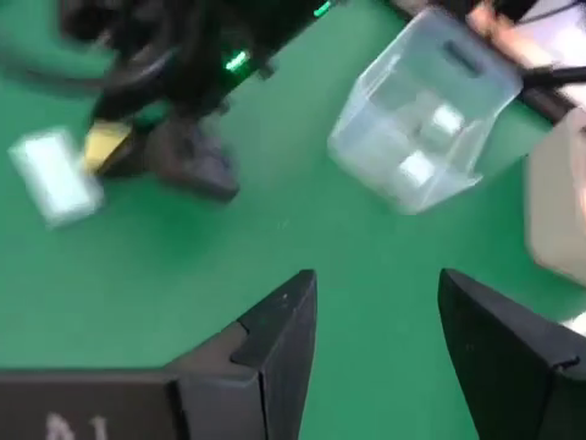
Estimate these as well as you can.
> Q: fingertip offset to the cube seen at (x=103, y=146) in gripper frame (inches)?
6.5in to the left, 0.6in up and 6.2in forward
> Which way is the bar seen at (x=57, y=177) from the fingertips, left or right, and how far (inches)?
7.9in to the left
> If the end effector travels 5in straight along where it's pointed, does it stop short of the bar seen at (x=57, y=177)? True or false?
True
